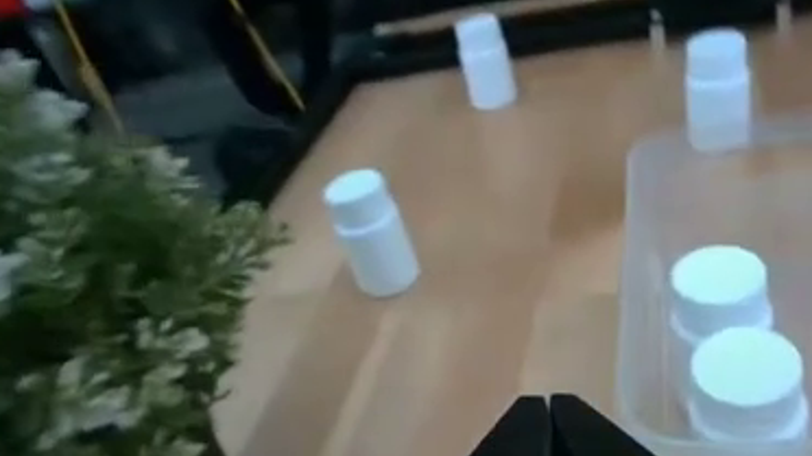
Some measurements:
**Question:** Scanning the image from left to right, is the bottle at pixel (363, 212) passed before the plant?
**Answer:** no

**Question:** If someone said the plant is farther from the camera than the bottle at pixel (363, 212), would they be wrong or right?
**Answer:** wrong

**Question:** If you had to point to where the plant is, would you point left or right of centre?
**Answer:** left

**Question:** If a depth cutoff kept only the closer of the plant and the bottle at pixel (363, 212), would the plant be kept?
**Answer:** yes

